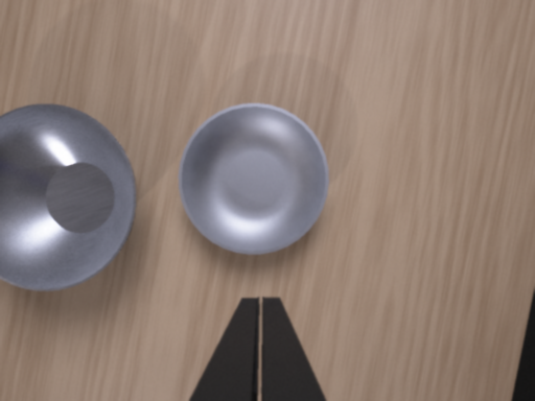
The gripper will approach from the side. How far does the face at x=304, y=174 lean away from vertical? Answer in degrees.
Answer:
Around 58 degrees.
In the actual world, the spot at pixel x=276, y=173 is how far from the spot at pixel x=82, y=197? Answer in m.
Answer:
Around 0.19 metres.
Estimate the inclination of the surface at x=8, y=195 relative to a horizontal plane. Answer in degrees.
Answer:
Around 45 degrees.
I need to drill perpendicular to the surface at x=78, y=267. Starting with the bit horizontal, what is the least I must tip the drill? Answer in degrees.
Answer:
Around 38 degrees.
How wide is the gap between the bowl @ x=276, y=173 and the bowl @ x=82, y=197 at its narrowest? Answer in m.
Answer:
Around 0.04 metres.
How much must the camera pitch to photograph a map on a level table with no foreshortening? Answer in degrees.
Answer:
Around 3 degrees.
